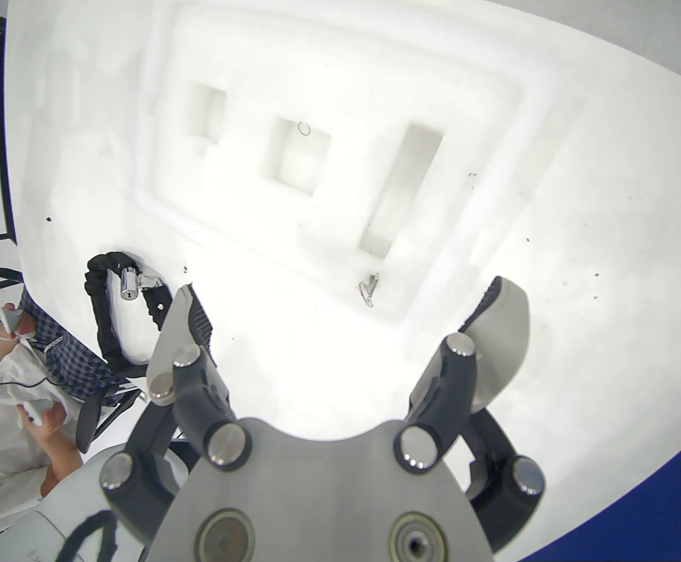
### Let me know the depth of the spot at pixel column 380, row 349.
10.2 in

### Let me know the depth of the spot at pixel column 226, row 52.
7.6 in

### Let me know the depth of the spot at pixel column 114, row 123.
11.3 in

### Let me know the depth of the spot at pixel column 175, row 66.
8.3 in

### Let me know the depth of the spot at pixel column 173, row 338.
3.8 in

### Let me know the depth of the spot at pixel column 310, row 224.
8.3 in

